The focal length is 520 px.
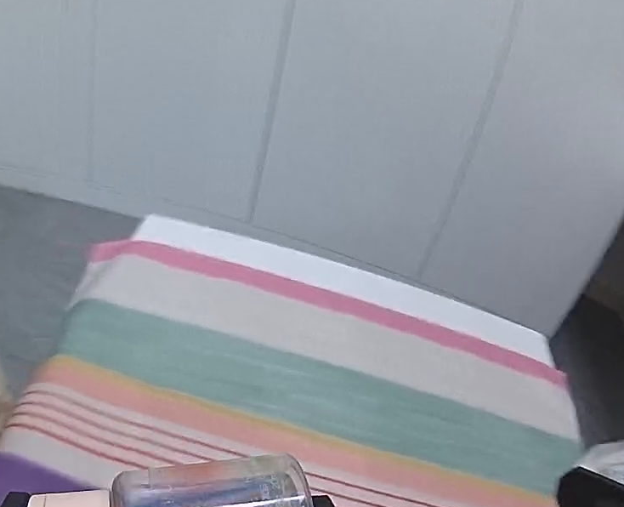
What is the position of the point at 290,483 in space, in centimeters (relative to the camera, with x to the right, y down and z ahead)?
(-0.3, 4.8, 10.3)

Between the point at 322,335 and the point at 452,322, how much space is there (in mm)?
182

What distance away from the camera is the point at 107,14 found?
111.6 centimetres

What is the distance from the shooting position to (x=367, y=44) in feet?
3.593

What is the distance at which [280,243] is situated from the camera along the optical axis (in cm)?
139.3

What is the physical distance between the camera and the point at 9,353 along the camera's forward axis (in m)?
0.917

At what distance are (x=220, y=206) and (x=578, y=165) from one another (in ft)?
3.023

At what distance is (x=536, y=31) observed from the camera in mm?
1003

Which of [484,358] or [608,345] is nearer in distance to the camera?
[484,358]

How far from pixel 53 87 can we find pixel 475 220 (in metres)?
1.126

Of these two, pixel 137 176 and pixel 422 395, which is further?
pixel 137 176

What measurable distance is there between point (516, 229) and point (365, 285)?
0.793m

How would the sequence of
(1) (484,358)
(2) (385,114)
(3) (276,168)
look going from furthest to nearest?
1. (3) (276,168)
2. (2) (385,114)
3. (1) (484,358)

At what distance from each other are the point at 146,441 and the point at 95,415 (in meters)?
0.047

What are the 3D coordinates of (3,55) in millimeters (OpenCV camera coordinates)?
(-783, -596, 1191)

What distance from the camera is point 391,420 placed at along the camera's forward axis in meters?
0.452

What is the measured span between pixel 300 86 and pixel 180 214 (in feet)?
1.620

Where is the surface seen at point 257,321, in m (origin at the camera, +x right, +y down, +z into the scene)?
(-0.054, 0.066, 0.507)

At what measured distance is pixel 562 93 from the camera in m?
1.059

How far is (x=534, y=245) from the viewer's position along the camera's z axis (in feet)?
4.137

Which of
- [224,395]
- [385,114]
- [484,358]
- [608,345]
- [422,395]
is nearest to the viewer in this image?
[224,395]

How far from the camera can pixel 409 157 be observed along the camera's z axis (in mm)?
1213

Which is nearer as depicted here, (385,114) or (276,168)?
(385,114)
